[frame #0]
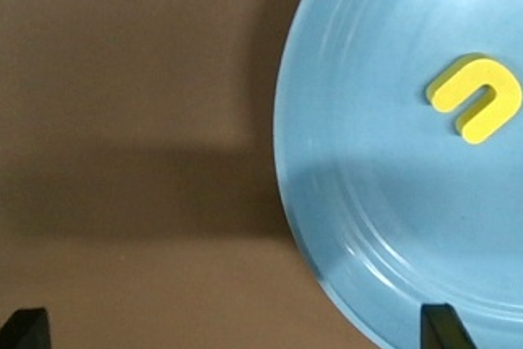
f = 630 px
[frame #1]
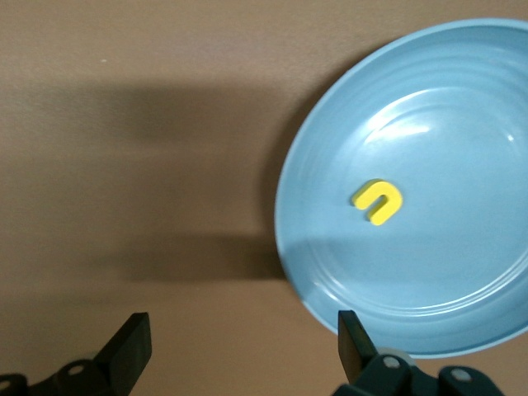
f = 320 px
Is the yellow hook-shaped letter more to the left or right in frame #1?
right
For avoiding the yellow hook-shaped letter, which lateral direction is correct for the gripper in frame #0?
left
